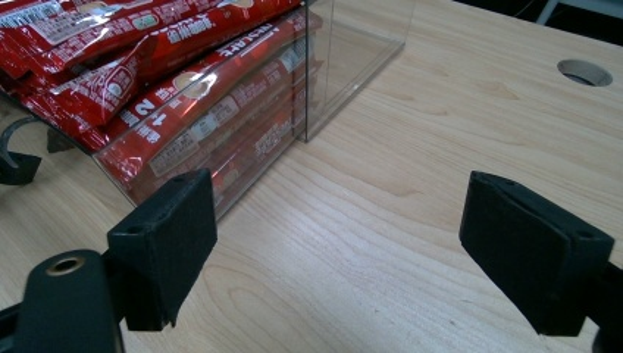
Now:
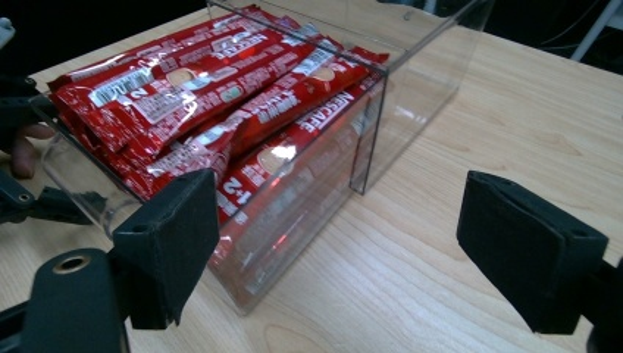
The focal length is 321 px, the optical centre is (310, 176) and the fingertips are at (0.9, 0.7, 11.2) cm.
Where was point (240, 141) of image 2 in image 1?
[150, 61]
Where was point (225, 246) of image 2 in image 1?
[137, 164]
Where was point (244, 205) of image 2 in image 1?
[158, 126]
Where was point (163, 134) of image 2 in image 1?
[66, 55]
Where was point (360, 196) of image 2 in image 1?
[304, 144]
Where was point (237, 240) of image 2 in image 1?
[149, 160]
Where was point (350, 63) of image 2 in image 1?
out of view
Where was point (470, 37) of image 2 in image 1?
out of view
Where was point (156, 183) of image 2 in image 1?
[59, 103]
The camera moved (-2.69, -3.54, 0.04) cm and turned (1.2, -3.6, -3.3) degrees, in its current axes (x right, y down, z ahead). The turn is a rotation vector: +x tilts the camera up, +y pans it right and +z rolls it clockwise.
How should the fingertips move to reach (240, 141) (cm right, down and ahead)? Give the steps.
Same point in image 1: (150, 61)
Lens distortion: small
With the camera's turn undone = (150, 61) rotated by (-1.2, 3.6, 3.3) degrees = (182, 63)
Parallax in y = 63 - 141 = -78 px
Pixels from centre = 63 - 176 = -113 px
Depth = (focal length · move down - pixels from centre · move ahead) / parallax = (321 · (-3.54) - (-113) · 0.04) / (-78) = (-1136.34 - (-4.52)) / (-78) = -1131.82 / (-78) = 14.5 cm
Right of the camera = (x - centre x) · depth / focal length = (240 - 310) · 14.5 / 321 = -3.2 cm
Down from the camera = (y - centre y) · depth / focal length = (141 - 176) · 14.5 / 321 = -1.6 cm
Offset = (right, down, depth) - fingertips = (-3.2, -1.6, 14.5) - (0.9, 0.7, 11.2) = (-4.1, -2.3, 3.3) cm
Would closing now pinch that exact spot? no
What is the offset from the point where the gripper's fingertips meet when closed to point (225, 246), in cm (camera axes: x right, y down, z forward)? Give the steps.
Same point in image 1: (137, 164)
Lens distortion: small
With the camera's turn undone = (137, 164) rotated by (-1.2, 3.6, 3.3) degrees = (163, 162)
Parallax in y = 162 - 246 = -84 px
Pixels from centre = 162 - 176 = -14 px
Depth = (focal length · move down - pixels from centre · move ahead) / parallax = (321 · (-3.54) - (-14) · 0.04) / (-84) = (-1136.34 - (-0.56)) / (-84) = -1135.78 / (-84) = 13.5 cm
Right of the camera = (x - centre x) · depth / focal length = (225 - 310) · 13.5 / 321 = -3.6 cm
Down from the camera = (y - centre y) · depth / focal length = (246 - 176) · 13.5 / 321 = 2.9 cm
Offset = (right, down, depth) - fingertips = (-3.6, 2.9, 13.5) - (0.9, 0.7, 11.2) = (-4.5, 2.2, 2.3) cm
Would closing now pinch that exact spot? no
